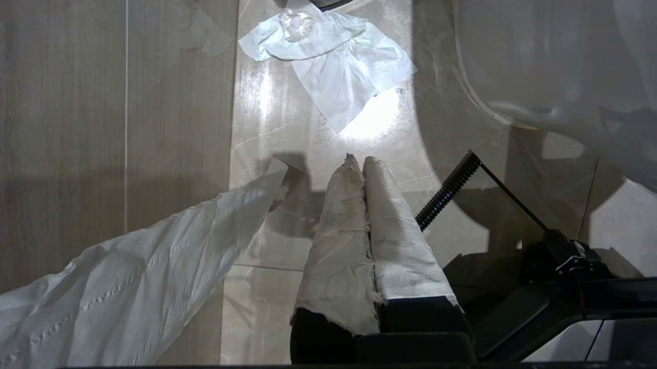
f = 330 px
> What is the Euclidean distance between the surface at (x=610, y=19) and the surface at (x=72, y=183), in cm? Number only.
38.1
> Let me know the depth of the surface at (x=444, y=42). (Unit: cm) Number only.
52.0
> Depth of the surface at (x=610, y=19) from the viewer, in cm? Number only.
22.8
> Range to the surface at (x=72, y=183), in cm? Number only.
22.1
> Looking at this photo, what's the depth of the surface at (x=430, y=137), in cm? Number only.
54.3
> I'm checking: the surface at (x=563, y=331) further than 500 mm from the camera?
No.
